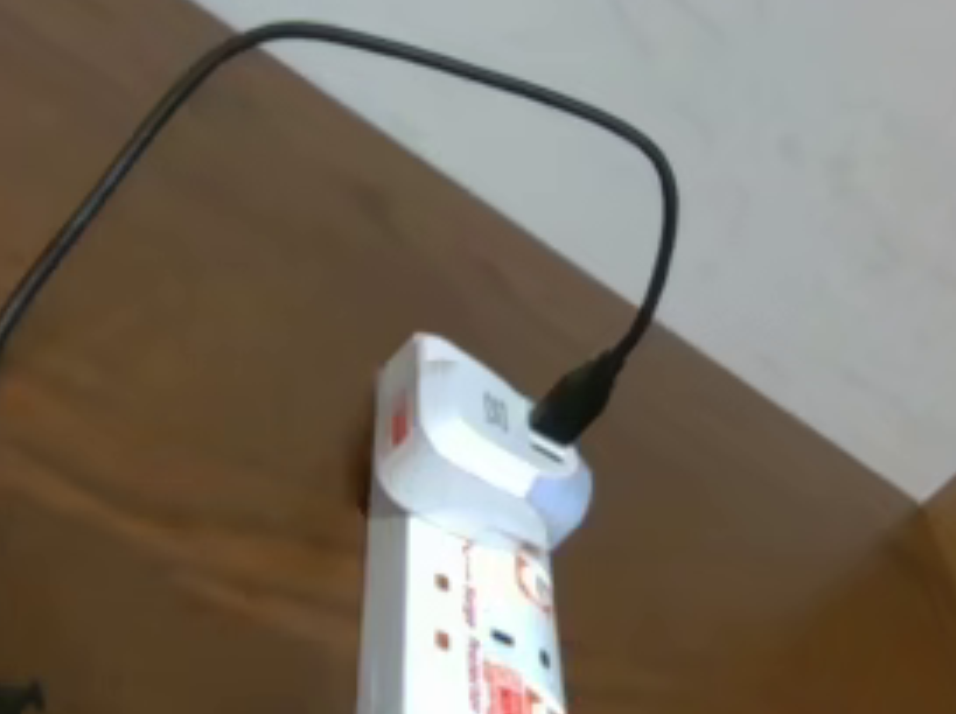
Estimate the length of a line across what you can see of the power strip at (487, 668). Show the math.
Physical span ~ 5.9 cm
Edge pixels: (362, 665), (558, 671)
Apparent span = sqrt((558 - 362)**2 + (671 - 665)**2) = 196 px
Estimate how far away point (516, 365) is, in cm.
52.3
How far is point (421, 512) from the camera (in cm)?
34.9
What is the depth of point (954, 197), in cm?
67.1
